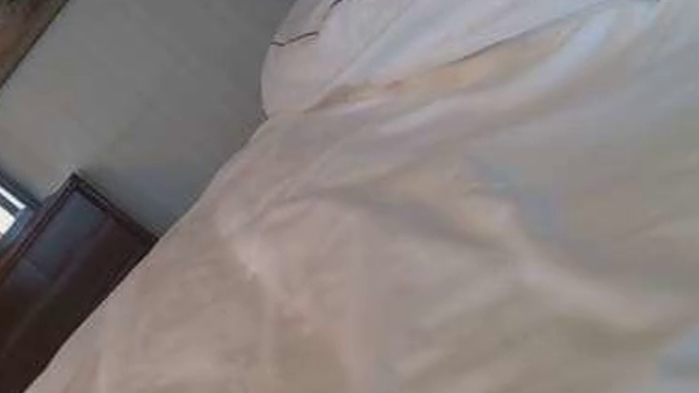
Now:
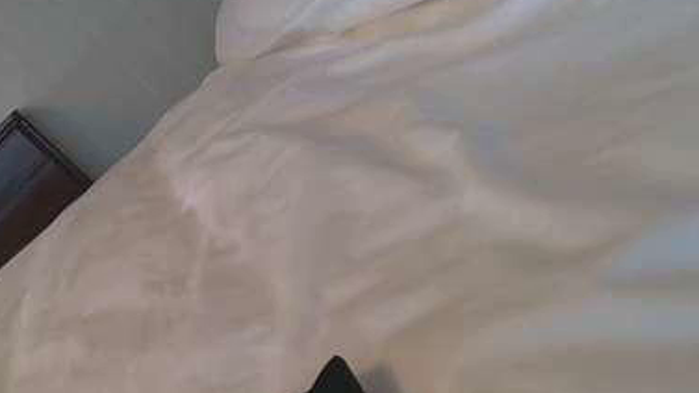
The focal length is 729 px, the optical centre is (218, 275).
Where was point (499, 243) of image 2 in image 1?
[562, 319]
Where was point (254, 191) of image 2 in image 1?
[317, 260]
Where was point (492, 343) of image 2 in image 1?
out of view
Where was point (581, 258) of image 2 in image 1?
[642, 337]
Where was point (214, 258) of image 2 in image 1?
[283, 328]
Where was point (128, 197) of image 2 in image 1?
[192, 260]
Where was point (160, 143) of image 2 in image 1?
[218, 202]
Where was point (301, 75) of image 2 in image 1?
[351, 136]
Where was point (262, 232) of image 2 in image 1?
[328, 302]
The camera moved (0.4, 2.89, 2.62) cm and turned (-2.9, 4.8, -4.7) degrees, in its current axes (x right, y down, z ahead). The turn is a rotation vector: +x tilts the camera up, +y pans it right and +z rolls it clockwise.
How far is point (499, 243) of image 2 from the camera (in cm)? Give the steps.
Same point in image 1: (562, 319)
Lens distortion: small
With the camera's turn undone = (562, 319) rotated by (2.9, -4.8, 4.7) degrees = (486, 306)
Parallax in y = 306 - 243 = 63 px
Pixels from centre = 306 - 275 = 31 px
Depth = (focal length · move down - pixels from centre · move ahead) / parallax = (729 · 2.89 - 31 · 2.62) / 63 = (2106.81 - 81.22) / 63 = 2025.59 / 63 = 32.2 cm
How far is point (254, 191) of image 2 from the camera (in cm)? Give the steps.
Same point in image 1: (317, 260)
Lens distortion: small
With the camera's turn undone = (317, 260) rotated by (2.9, -4.8, 4.7) degrees = (258, 229)
Parallax in y = 229 - 191 = 38 px
Pixels from centre = 229 - 275 = -46 px
Depth = (focal length · move down - pixels from centre · move ahead) / parallax = (729 · 2.89 - (-46) · 2.62) / 38 = (2106.81 - (-120.52)) / 38 = 2227.33 / 38 = 58.6 cm
